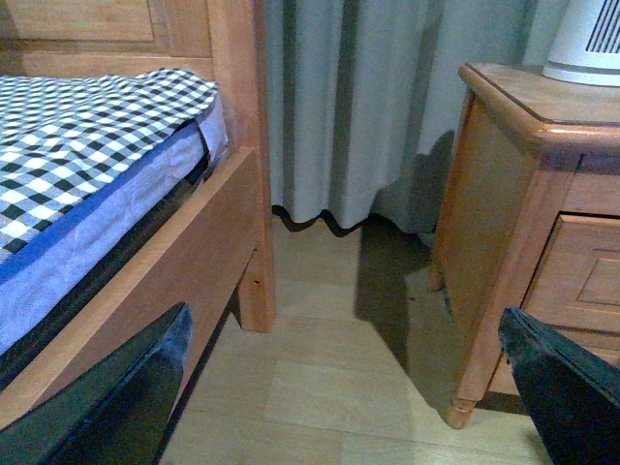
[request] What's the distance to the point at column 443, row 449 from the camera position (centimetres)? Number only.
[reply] 57.7
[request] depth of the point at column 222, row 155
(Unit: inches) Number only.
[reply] 20.2
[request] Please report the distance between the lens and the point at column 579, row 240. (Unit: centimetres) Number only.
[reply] 40.6
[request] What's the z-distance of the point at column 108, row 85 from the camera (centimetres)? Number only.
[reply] 44.5
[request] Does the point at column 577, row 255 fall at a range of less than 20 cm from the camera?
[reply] nope
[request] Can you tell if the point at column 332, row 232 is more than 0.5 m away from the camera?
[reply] yep
